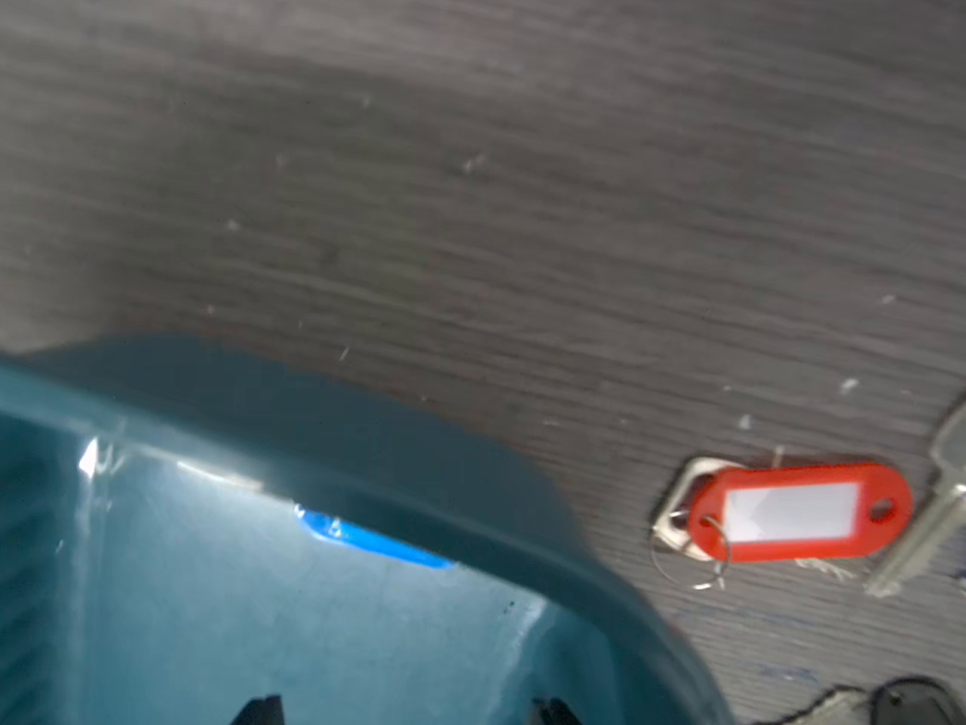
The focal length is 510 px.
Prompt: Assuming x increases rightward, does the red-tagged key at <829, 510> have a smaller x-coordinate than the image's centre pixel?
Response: no

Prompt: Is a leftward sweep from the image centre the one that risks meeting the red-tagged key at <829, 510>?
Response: no

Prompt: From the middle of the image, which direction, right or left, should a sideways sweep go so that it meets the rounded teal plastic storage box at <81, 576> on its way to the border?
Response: left

